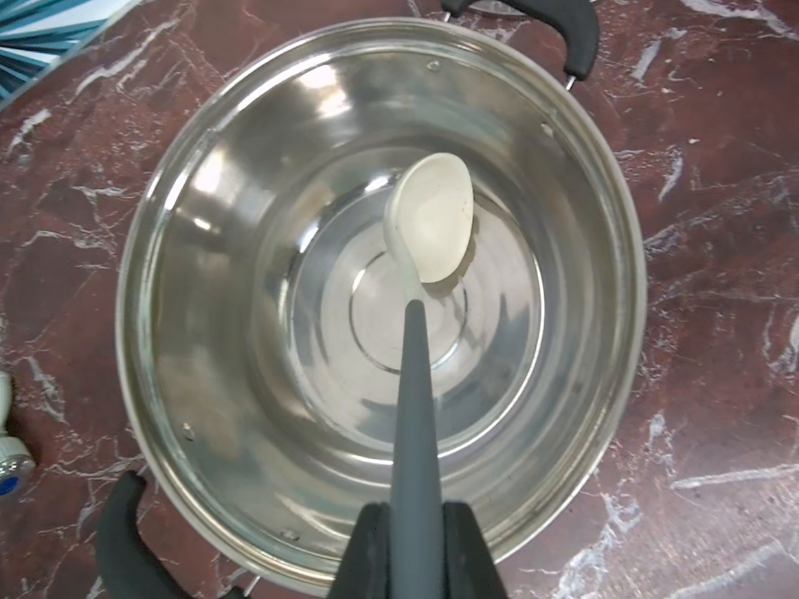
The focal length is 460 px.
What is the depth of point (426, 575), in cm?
7.2
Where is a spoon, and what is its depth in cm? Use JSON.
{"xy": [430, 205], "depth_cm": 29.5}
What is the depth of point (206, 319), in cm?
27.6
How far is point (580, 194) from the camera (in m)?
0.23
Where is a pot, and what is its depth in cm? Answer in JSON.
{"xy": [260, 299], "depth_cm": 31.0}
